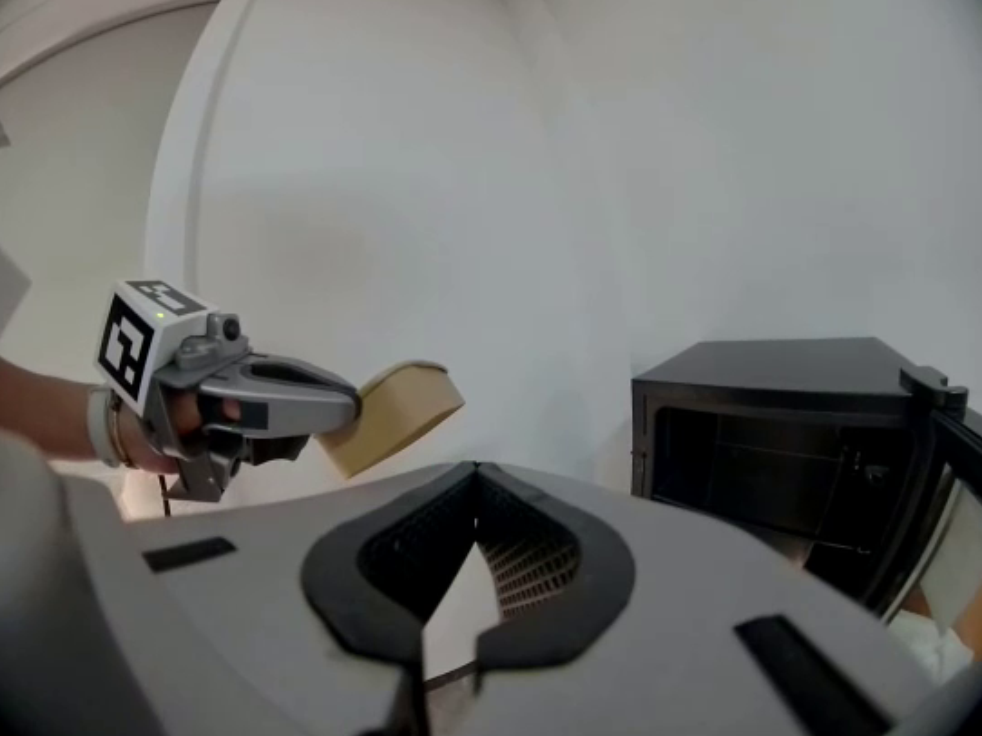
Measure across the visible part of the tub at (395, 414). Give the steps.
True span ~ 5.4 cm
Edge pixels: (366, 382), (408, 444)
Span in pixels = sqrt((408 - 366)**2 + (444 - 382)**2) = 75 px
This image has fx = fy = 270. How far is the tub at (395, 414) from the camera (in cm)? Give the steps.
Distance from the camera = focal length * true span / span in pixels = 270 * 5.4 / 75 = 19.4 cm
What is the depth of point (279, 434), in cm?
14.7
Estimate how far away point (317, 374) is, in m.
0.195
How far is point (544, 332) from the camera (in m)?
0.724
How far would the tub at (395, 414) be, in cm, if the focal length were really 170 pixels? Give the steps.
Distance from the camera = focal length * true span / span in pixels = 170 * 5.4 / 75 = 12.2 cm
